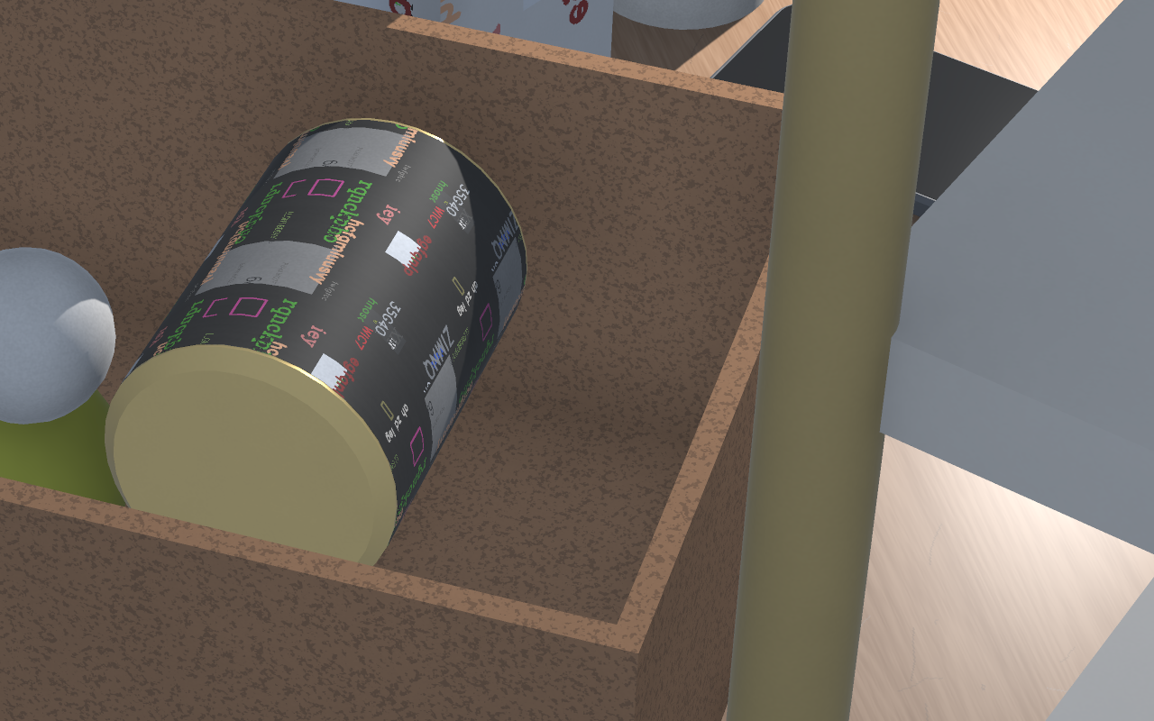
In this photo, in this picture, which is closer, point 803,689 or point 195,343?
point 803,689

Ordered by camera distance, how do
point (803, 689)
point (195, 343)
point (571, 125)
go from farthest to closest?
point (571, 125), point (195, 343), point (803, 689)

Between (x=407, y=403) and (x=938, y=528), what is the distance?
18.1cm

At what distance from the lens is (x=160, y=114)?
93.8cm

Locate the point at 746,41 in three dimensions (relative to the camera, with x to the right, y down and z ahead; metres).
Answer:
(0.053, -0.100, 1.088)

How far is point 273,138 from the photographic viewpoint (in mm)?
932

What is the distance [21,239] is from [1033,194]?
561mm

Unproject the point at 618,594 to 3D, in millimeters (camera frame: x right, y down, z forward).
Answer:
(11, 61, 910)

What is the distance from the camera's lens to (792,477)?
456 millimetres

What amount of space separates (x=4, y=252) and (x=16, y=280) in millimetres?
14

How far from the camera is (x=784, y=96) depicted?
424 millimetres

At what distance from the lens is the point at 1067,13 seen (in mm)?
1118

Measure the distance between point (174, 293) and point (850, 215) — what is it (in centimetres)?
57.3

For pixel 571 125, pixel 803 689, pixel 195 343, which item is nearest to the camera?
pixel 803 689

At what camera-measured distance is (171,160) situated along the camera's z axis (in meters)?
0.948

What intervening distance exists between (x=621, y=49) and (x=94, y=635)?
37.3 centimetres

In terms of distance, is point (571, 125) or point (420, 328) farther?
point (571, 125)

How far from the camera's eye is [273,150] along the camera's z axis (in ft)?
3.066

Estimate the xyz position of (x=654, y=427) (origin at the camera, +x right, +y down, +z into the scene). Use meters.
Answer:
(0.021, 0.018, 0.959)

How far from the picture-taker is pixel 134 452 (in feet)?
2.718

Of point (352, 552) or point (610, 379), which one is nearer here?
point (352, 552)

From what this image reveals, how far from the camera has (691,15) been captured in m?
1.101

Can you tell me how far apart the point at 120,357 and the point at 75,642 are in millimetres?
200
